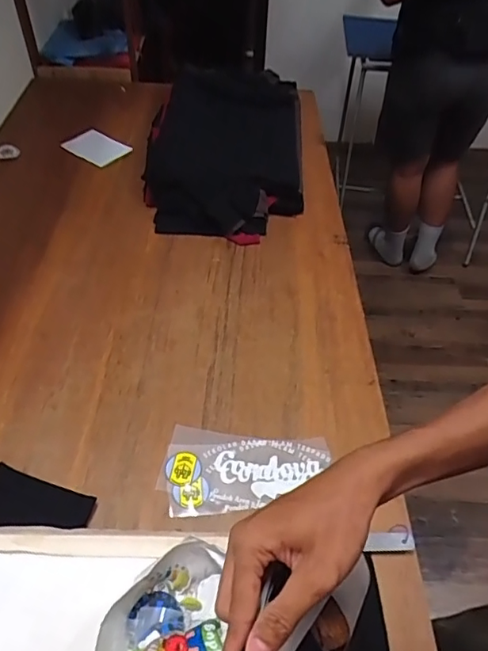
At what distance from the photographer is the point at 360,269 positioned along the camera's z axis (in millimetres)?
2261

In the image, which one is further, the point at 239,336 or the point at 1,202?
the point at 1,202

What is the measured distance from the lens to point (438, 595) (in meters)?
1.395

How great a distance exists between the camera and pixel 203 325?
0.963 meters

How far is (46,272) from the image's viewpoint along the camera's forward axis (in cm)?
105.2

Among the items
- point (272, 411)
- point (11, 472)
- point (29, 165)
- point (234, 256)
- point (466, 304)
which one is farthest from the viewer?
point (466, 304)

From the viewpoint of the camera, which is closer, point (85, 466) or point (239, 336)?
point (85, 466)

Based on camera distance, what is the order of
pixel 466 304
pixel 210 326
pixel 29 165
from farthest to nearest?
1. pixel 466 304
2. pixel 29 165
3. pixel 210 326

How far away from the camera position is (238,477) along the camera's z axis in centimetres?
77.5

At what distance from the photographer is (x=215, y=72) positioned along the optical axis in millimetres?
1426

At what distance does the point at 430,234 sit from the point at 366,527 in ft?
7.194

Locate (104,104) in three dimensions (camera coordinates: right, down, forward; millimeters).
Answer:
(-380, -604, 1423)

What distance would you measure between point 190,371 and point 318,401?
0.226 metres

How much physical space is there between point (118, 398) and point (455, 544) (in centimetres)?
114.7

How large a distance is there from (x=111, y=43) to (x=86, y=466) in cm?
139.2

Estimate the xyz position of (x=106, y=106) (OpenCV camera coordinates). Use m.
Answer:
(-0.375, -0.597, 1.418)

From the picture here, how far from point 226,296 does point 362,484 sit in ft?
2.264

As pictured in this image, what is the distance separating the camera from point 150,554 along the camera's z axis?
1.736 ft

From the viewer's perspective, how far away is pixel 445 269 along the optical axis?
92.16 inches

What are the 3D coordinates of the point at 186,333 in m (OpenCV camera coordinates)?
(-0.105, 0.015, 0.952)

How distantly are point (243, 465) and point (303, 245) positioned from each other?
1.818 feet

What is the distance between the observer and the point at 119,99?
1487mm

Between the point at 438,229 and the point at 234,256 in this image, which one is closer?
the point at 234,256
